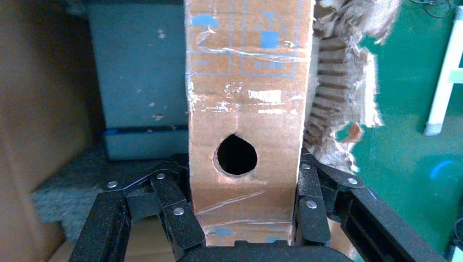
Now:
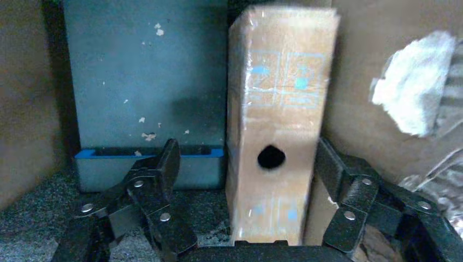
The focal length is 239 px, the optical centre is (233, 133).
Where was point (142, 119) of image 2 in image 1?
[152, 104]
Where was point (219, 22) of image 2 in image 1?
hidden
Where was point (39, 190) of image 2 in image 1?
[79, 160]
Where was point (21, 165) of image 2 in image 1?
[65, 142]
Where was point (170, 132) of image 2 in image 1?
[174, 113]
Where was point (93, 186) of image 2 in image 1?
[118, 157]
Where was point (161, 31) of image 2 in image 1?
[163, 35]
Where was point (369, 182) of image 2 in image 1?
on the gripper
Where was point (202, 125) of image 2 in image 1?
hidden
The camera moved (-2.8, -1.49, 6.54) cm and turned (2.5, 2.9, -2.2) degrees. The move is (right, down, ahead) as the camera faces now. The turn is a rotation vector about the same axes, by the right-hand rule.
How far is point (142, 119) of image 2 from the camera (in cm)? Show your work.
Match in image 1: (152, 104)
Lens distortion: small
Without the rotation = (152, 104) rotated by (-2.5, -2.9, 2.2) degrees = (140, 111)
Shift in y = 111 − 119 = -8 px, too small to triangulate
Depth ≈ 23.5 cm
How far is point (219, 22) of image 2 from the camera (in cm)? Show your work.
Match in image 1: hidden, so can't triangulate
Depth ≈ 21.7 cm
